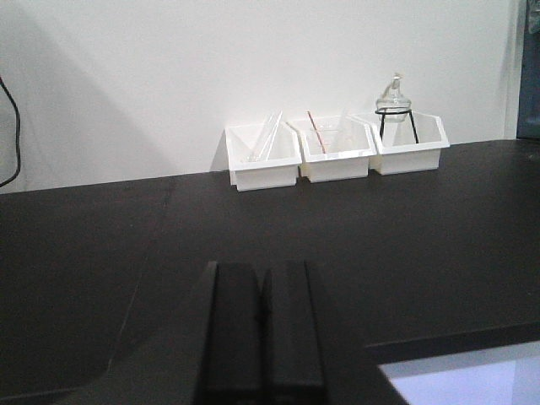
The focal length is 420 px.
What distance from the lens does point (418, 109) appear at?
1.116 meters

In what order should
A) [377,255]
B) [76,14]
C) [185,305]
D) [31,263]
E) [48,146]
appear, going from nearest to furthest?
[185,305], [377,255], [31,263], [76,14], [48,146]

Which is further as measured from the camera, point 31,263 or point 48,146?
point 48,146

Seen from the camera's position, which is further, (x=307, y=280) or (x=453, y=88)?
(x=453, y=88)

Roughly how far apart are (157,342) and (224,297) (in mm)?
23

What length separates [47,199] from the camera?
3.208 feet

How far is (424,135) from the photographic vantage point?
0.969m

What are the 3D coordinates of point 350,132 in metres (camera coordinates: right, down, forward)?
(0.218, -0.127, 1.019)

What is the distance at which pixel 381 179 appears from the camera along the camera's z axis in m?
0.897

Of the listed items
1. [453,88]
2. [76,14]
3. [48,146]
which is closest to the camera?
[76,14]

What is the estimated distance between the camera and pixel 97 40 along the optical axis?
986mm

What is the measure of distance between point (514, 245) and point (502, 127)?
2.360 feet

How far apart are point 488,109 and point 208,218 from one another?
0.842 meters

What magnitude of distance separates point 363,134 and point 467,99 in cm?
39.0

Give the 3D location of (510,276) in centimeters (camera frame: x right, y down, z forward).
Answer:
(28.9, 10.8, 48.9)

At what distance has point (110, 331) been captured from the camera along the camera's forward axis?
1.482ft

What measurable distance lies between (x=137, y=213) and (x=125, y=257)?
202 millimetres

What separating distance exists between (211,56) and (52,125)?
0.424m

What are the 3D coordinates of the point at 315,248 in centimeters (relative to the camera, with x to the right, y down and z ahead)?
(7.8, 9.3, 60.3)

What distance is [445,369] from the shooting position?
0.412m

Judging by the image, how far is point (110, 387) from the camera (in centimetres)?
6.7

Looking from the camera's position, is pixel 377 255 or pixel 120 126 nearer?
pixel 377 255

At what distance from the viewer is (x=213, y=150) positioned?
42.89 inches
